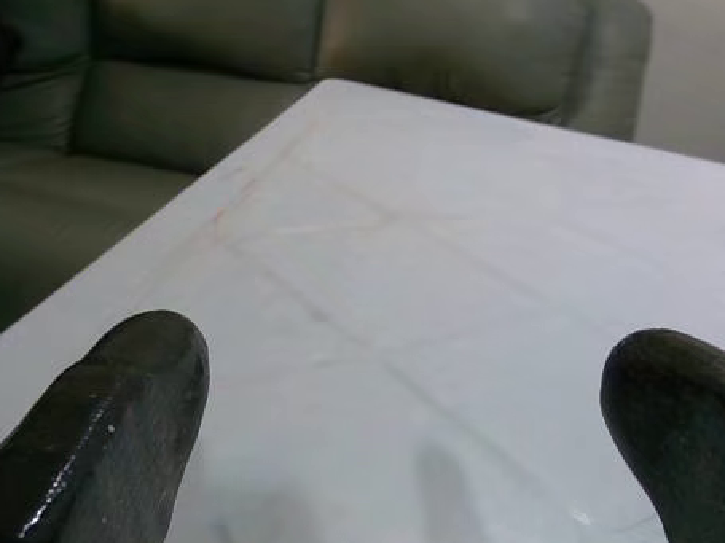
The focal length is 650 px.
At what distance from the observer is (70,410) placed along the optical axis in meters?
0.068

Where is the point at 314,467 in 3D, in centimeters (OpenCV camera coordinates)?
(-1.4, 5.9, 19.2)

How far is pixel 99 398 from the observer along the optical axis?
0.070 meters

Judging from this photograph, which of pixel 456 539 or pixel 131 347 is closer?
pixel 131 347

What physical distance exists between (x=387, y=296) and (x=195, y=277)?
0.284ft

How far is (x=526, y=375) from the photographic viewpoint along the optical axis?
25.5cm

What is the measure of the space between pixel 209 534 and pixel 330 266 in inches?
6.66

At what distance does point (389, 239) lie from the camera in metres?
0.357

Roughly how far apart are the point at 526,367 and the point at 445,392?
0.143 feet

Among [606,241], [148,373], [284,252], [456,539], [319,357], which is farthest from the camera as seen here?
[606,241]

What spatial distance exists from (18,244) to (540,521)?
882mm

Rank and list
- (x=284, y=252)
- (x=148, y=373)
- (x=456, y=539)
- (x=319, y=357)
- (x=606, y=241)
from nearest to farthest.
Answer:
(x=148, y=373)
(x=456, y=539)
(x=319, y=357)
(x=284, y=252)
(x=606, y=241)

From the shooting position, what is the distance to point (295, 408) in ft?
0.708

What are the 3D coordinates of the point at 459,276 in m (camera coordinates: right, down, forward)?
(0.049, 0.002, 0.328)

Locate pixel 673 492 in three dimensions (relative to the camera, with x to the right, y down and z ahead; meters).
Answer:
(0.041, 0.029, 0.084)

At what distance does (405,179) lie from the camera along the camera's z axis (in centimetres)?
46.0

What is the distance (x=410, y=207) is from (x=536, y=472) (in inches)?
9.13

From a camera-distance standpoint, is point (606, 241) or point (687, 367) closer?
point (687, 367)

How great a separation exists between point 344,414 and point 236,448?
39 mm

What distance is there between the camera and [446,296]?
306 millimetres

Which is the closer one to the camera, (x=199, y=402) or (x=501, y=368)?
(x=199, y=402)

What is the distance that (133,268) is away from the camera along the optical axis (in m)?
0.286

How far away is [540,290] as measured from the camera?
0.330m
